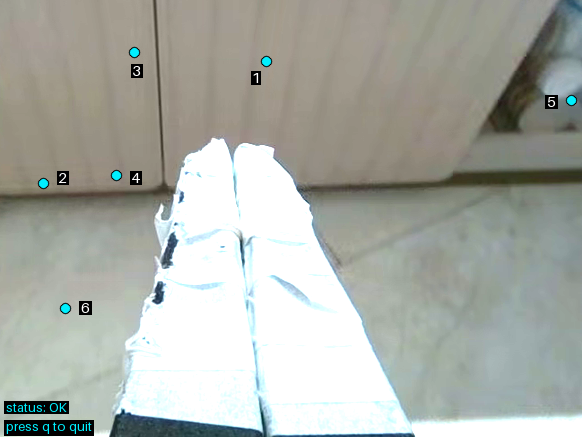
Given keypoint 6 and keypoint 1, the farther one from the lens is keypoint 6.
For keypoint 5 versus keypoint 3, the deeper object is keypoint 5.
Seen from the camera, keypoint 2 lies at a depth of 79 centimetres.
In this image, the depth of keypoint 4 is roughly 80 centimetres.
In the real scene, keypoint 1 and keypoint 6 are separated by 43 centimetres, point to point.
